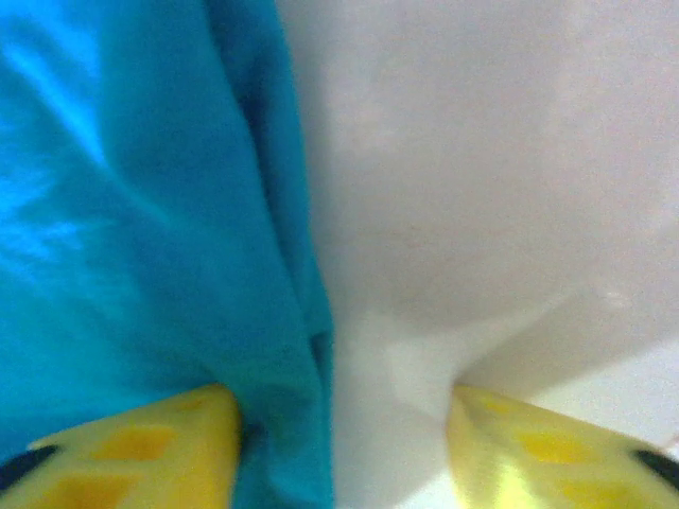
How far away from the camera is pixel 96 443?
0.215 feet

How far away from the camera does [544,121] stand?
6.2cm

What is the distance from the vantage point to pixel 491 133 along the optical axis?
65 mm

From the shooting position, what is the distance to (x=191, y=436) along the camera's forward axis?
68 millimetres

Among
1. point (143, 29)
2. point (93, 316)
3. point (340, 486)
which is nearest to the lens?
point (143, 29)

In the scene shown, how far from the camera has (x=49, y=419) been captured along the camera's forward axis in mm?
101

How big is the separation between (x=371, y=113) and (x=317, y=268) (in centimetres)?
3.0

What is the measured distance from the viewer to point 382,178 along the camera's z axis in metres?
0.072

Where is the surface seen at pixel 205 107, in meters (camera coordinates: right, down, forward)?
(-0.021, -0.023, 0.066)

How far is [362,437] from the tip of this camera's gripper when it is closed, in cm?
1.3

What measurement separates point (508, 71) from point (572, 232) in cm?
2.8

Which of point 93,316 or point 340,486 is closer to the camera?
point 93,316

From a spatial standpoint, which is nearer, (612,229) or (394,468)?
(612,229)

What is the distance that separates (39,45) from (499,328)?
9.3 cm

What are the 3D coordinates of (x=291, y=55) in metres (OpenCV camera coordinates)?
(-0.007, -0.032, 0.066)

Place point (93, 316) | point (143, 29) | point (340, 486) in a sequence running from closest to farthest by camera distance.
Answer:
point (143, 29)
point (93, 316)
point (340, 486)

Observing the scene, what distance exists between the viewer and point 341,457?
0.106 m

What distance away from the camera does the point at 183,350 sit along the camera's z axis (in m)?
0.085

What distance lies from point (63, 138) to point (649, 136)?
94mm

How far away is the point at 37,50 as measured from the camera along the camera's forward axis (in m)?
0.067

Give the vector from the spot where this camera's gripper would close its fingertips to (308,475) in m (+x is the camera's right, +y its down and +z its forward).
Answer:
(-0.008, 0.017, 0.001)

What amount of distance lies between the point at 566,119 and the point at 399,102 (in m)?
0.025

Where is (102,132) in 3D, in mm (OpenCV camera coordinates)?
(-39, -20, 68)

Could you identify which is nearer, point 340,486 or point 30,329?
point 30,329

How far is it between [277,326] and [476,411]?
0.040 m

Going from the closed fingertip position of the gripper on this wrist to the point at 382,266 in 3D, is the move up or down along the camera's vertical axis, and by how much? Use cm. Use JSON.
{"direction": "up", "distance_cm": 3.1}

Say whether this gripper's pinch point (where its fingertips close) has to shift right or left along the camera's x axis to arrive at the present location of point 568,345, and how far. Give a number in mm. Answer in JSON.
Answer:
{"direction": "right", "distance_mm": 42}
